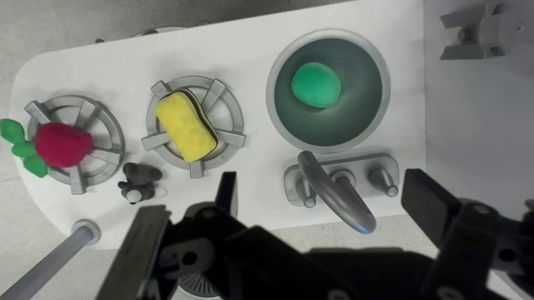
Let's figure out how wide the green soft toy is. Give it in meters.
0.067 meters
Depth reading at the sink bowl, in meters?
0.417 meters
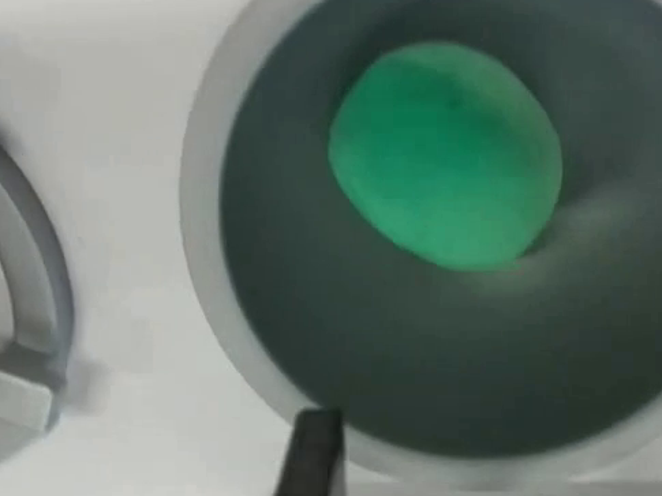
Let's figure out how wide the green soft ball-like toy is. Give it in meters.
0.066 meters
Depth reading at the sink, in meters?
0.283 meters
